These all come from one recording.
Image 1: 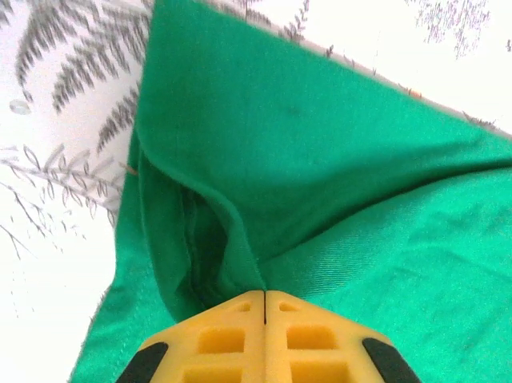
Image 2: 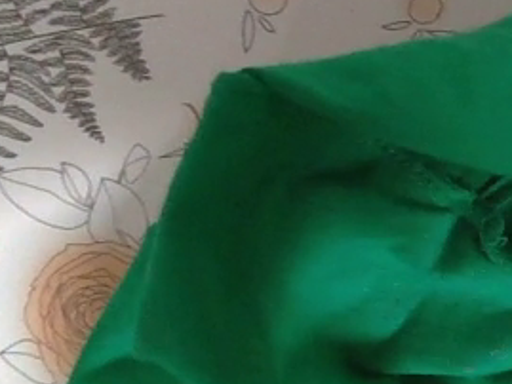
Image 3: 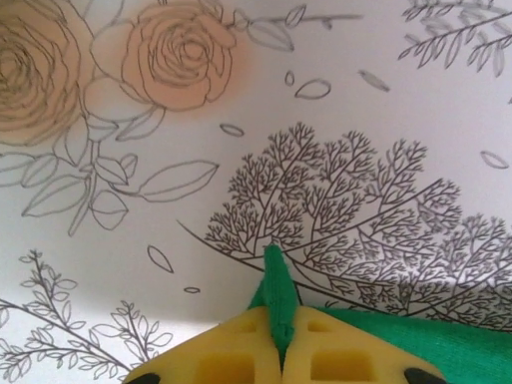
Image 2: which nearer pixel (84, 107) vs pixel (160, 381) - pixel (160, 381)
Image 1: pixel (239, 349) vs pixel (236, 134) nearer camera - pixel (239, 349)
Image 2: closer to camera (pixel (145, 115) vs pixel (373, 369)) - pixel (373, 369)
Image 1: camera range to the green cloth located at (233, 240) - 12.3 cm
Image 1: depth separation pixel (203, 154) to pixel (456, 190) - 4.6 cm
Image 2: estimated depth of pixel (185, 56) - 19.3 cm
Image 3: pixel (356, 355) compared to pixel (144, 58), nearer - pixel (356, 355)
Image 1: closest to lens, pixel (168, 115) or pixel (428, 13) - pixel (168, 115)
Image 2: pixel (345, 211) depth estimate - 15.9 cm
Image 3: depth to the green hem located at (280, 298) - 9.0 cm
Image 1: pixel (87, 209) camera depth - 11.4 cm
